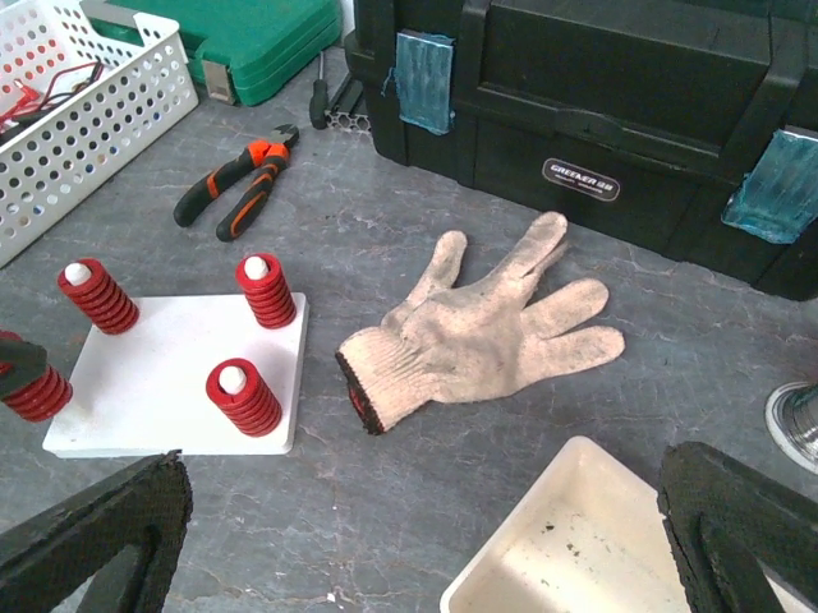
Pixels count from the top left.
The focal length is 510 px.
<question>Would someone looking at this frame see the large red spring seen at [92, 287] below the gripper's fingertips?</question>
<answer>no</answer>
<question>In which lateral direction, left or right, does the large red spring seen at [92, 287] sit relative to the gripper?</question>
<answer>left</answer>
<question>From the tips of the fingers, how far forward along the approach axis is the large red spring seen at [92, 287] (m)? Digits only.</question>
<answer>0.231</answer>
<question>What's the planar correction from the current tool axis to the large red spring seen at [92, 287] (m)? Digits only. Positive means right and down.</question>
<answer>(-0.209, 0.065)</answer>
